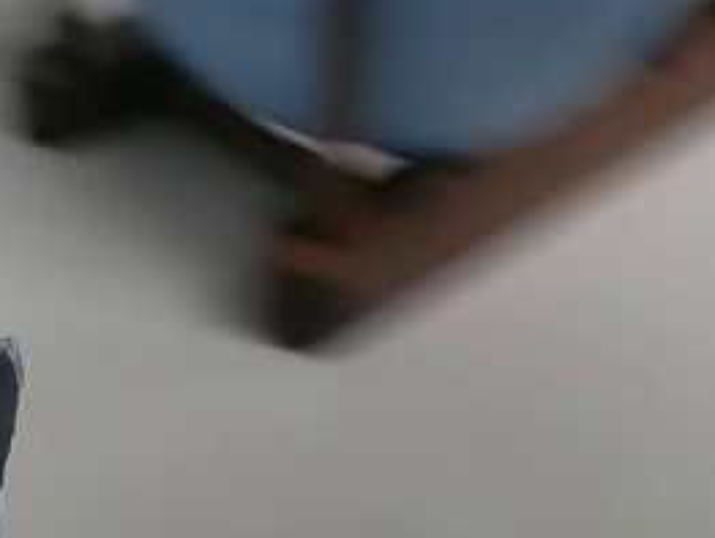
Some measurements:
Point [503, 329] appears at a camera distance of 21.9 cm.
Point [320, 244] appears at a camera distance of 20.8 cm.
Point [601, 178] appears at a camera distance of 26.4 cm.
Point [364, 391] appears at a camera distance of 20.1 cm.
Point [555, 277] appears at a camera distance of 23.3 cm.
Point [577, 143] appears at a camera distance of 24.9 cm.
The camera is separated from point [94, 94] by 25.8 cm.
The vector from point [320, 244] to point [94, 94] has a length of 8.4 cm.
